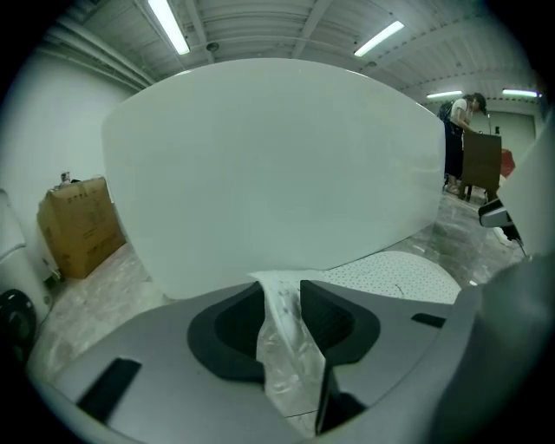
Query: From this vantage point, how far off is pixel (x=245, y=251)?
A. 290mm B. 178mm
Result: A.
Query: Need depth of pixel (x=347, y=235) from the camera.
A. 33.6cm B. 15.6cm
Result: A.
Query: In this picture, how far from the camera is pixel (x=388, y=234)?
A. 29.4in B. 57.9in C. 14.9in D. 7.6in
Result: C.
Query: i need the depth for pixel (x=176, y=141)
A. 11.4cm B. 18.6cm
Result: B.
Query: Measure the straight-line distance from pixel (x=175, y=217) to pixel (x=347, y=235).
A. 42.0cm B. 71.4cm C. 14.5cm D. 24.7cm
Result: A.
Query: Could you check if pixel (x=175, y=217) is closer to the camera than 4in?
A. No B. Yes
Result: A.
